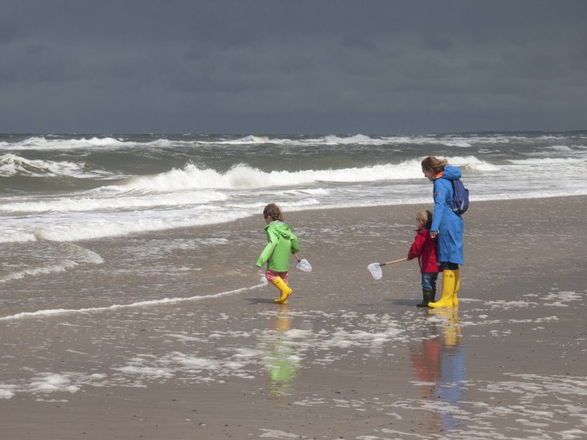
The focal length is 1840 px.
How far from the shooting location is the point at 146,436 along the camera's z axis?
29.3ft

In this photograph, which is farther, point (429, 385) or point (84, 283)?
point (84, 283)

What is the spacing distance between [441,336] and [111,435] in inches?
209

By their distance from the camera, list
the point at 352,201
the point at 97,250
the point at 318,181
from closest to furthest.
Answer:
the point at 97,250 → the point at 352,201 → the point at 318,181

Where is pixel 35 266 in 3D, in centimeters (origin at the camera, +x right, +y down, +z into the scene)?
(-299, 54, 2132)

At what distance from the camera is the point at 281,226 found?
17718mm

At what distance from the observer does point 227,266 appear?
873 inches

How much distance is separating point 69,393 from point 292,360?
6.68 feet

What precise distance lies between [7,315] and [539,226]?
641 inches

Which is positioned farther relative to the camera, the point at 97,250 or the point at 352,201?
the point at 352,201

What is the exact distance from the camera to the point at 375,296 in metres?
17.8

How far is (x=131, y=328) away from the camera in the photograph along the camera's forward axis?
1444 centimetres

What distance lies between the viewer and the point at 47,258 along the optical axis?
22.3m

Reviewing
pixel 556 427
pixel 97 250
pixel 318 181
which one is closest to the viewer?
pixel 556 427

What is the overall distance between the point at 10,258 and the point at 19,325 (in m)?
7.85

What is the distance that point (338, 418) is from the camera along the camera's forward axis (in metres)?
9.49

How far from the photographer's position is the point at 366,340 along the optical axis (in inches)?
535

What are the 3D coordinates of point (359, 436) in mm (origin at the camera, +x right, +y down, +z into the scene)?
(318, 1046, 8884)

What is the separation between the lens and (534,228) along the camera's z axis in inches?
1184

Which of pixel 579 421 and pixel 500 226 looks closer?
pixel 579 421

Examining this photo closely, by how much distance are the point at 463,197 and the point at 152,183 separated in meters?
41.2

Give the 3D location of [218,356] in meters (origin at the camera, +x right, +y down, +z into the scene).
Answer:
(-0.50, 0.93, 12.42)

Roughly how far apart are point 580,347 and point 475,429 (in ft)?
13.1
